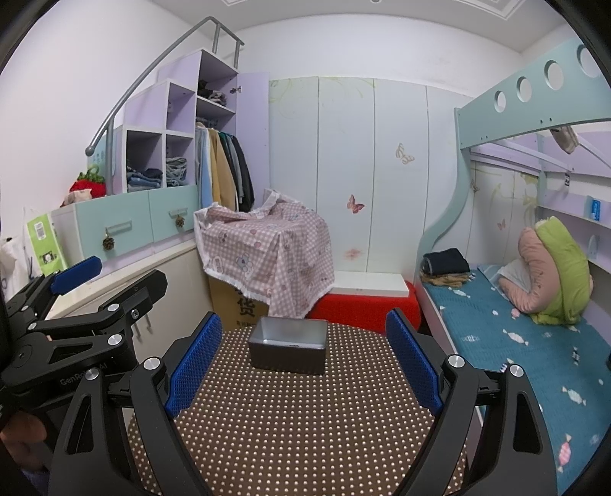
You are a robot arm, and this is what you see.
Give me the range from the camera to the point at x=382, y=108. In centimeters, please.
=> Estimated at 138.2 cm.
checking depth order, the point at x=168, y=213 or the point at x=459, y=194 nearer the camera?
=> Closer: the point at x=168, y=213
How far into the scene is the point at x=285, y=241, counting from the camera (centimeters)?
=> I'd say 104.0 cm.
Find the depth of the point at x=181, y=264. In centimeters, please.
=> 100.5 cm or so.
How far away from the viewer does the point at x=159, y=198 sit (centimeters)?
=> I'd say 93.5 cm.
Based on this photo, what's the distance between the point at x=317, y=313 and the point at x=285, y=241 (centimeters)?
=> About 66.9 cm apart.
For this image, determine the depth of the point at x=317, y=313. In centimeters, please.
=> 150.8 cm, roughly.
